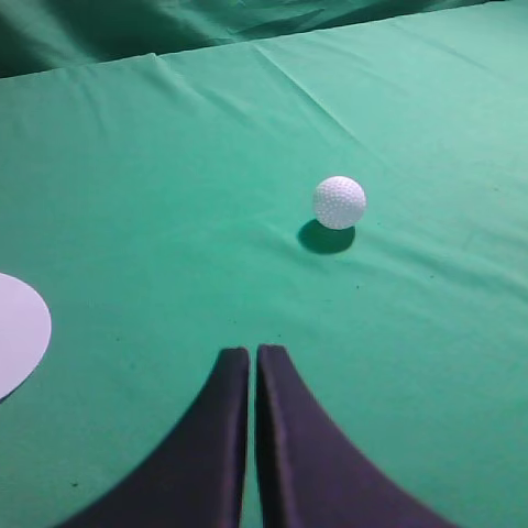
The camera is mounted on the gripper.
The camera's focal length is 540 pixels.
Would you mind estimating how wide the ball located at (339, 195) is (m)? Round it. about 0.04 m
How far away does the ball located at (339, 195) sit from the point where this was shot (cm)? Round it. about 39 cm
